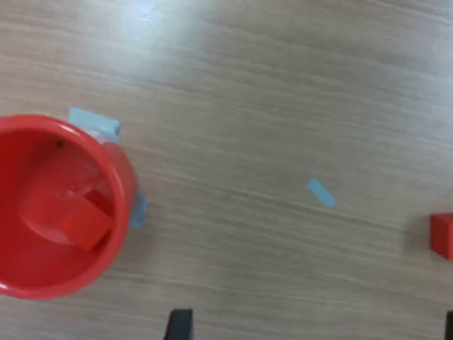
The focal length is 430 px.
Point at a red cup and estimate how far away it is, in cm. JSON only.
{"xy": [68, 184], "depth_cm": 28.5}
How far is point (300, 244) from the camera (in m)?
0.30
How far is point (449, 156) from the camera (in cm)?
29.8
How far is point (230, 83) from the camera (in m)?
0.29
